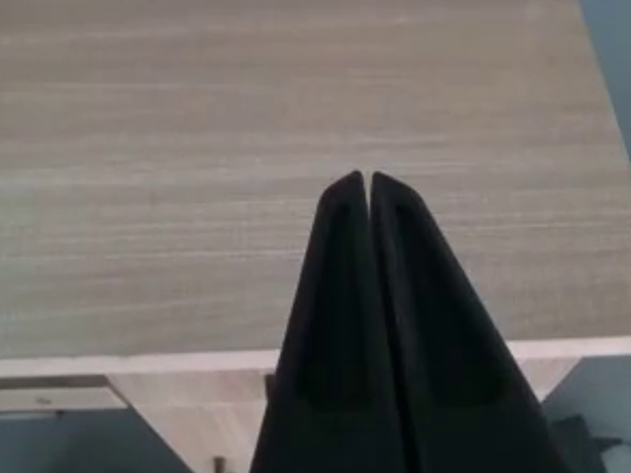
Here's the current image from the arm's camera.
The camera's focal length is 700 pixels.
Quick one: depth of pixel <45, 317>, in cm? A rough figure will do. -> 41cm
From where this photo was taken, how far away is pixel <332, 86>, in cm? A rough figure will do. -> 49cm
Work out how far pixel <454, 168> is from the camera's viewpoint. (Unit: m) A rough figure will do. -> 0.46m
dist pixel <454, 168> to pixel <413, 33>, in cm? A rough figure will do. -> 12cm
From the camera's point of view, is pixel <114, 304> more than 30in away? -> No
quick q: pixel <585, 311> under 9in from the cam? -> No
